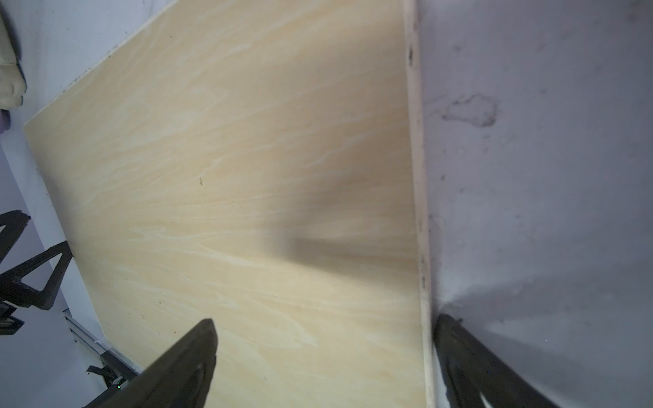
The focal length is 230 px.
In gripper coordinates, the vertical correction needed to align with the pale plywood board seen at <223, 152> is 0.054 m up.
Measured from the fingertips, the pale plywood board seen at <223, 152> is 0.096 m away.
